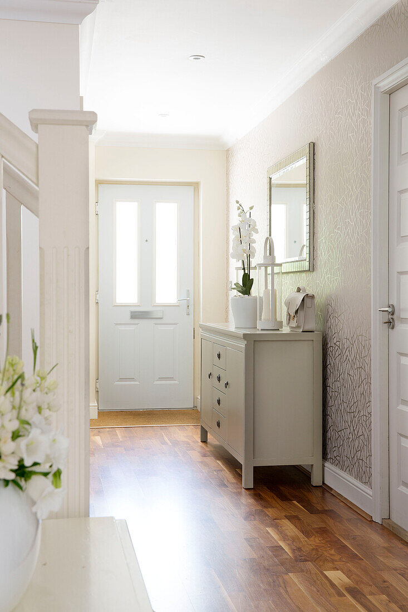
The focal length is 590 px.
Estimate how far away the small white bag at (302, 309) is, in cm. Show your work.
Edges: (300, 287), (300, 331)
True span ≈ 25.6 cm
Apparent span = 331 − 287 = 44 px
Depth = focal length × true span ÷ apparent span = 590 × 25.6 ÷ 44 = 343.3 cm
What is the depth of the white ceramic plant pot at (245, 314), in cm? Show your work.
Edges: (243, 296), (243, 328)
True span ≈ 20.6 cm
Apparent span = 328 − 296 = 32 px
Depth = focal length × true span ÷ apparent span = 590 × 20.6 ÷ 32 = 379.8 cm
